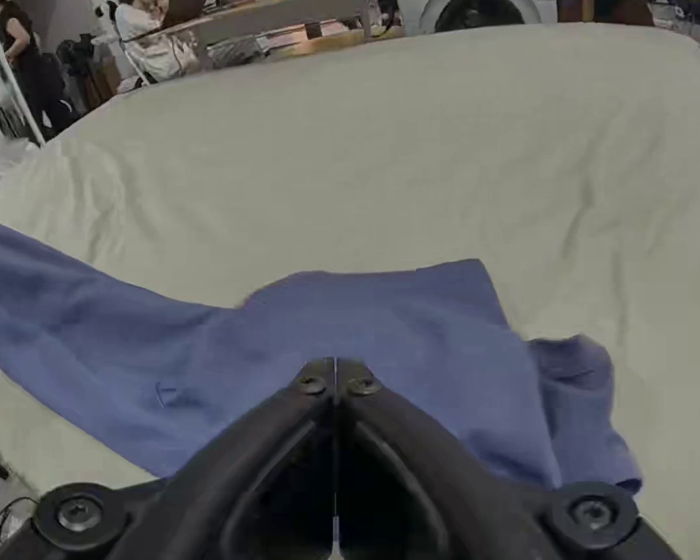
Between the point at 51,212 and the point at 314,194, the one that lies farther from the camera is the point at 51,212.
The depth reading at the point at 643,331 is 8 in.
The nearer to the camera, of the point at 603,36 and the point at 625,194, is the point at 625,194.
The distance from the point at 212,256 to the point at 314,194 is 5 in.
